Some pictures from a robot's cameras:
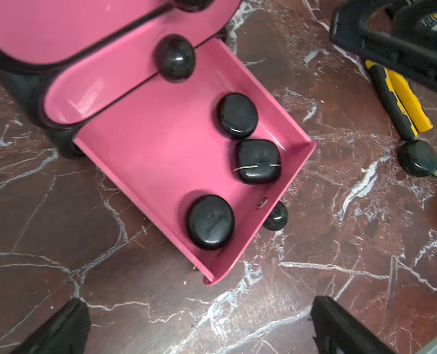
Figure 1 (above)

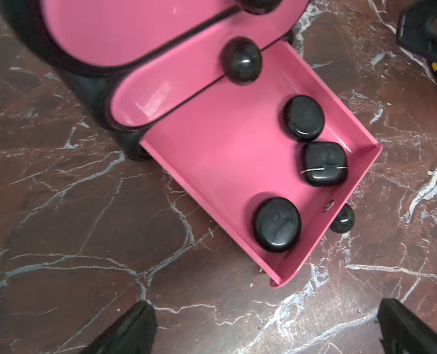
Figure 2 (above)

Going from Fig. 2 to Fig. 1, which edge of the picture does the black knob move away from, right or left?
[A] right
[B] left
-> [A] right
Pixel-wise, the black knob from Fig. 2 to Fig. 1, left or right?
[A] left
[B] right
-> [A] left
